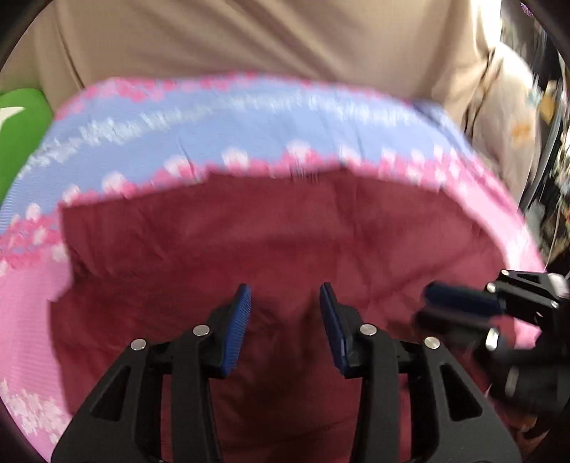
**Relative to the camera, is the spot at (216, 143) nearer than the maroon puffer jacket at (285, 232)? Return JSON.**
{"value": false}

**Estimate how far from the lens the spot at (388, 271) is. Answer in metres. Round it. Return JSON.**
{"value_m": 0.16}

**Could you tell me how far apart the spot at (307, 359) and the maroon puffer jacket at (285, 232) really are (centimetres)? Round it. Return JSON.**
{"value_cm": 10}

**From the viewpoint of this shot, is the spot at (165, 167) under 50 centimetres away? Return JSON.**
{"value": true}

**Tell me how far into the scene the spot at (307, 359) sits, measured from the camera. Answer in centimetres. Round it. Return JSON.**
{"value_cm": 12}

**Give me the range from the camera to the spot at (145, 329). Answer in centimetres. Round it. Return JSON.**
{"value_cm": 12}

